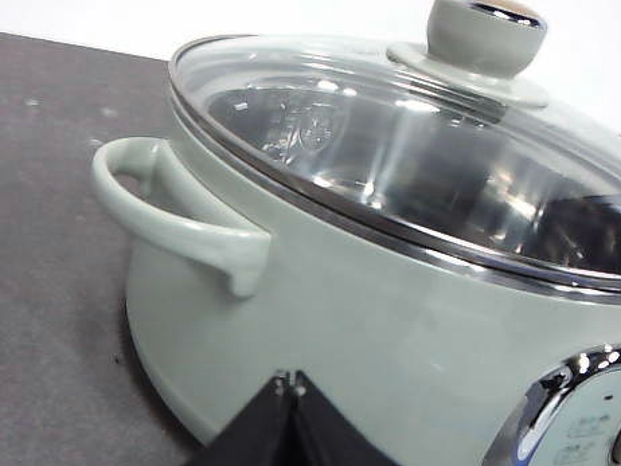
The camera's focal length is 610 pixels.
Depth-wise, of the surface at (476,286) and the surface at (518,421), the nearer is the surface at (476,286).
From the camera's viewpoint, the closer of the surface at (480,374) and the surface at (164,340) is the surface at (480,374).
In the depth comparison of the surface at (249,266) and the surface at (488,49), the closer one is the surface at (249,266).
The estimated depth of the surface at (397,372) from the camera is nineteen centimetres.
